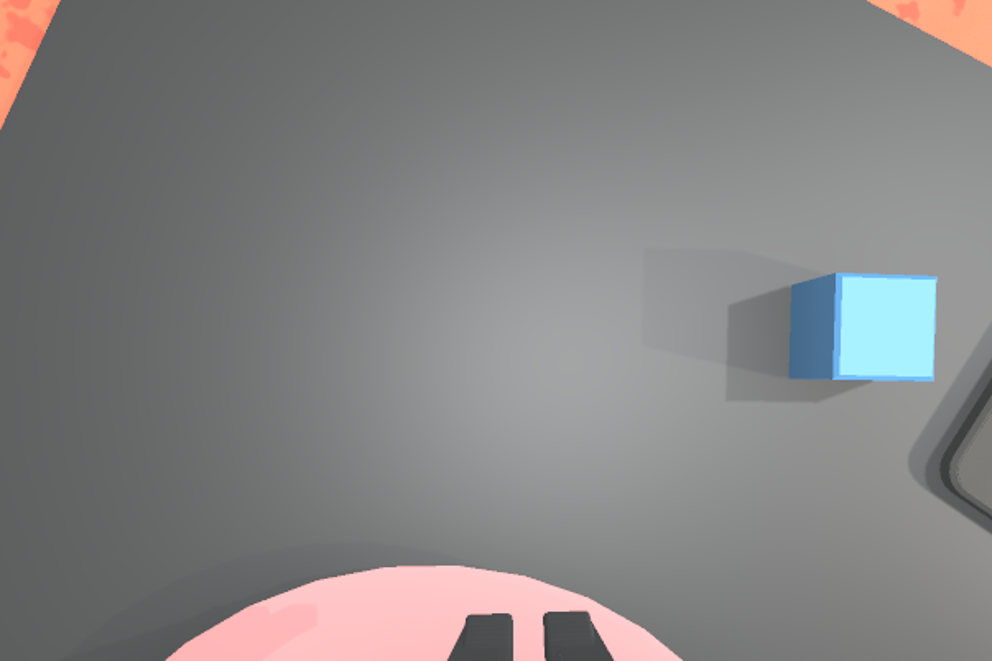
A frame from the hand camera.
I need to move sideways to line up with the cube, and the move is ten centimetres right.
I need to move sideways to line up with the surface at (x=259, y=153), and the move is eight centimetres left.
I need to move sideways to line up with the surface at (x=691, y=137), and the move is six centimetres right.
